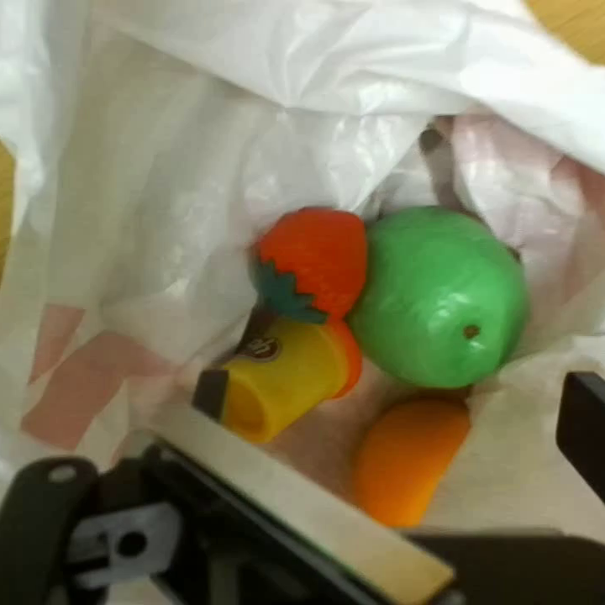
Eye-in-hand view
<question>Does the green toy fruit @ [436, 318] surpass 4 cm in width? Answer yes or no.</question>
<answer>yes</answer>
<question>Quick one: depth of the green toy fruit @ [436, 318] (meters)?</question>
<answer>about 0.253 m</answer>
